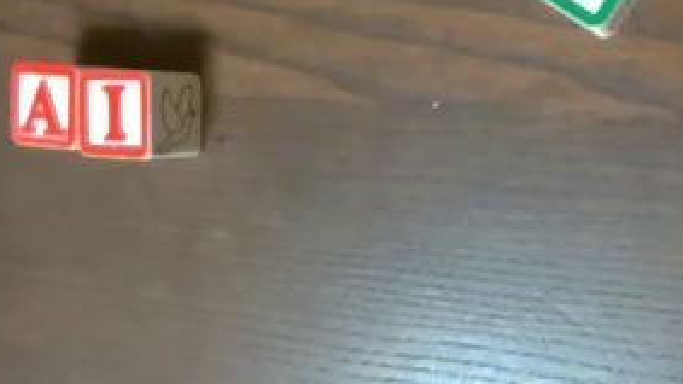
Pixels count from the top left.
A string stretched from point (469, 44) to point (3, 105) would measure 19.8cm.
The camera is separated from point (529, 92) by 24.9cm.
Point (469, 44) sits 25.6cm from the camera.
From where the picture was taken, point (278, 25) is about 28.5cm away.
The depth of point (88, 336) is 33.5cm.
Measured from the camera, the closer of point (3, 105) and point (594, 18) is point (594, 18).
Relative to the camera, point (520, 356) sits at a depth of 25.9cm.
distance from point (594, 18) to point (278, 25) is roughly 11.9cm
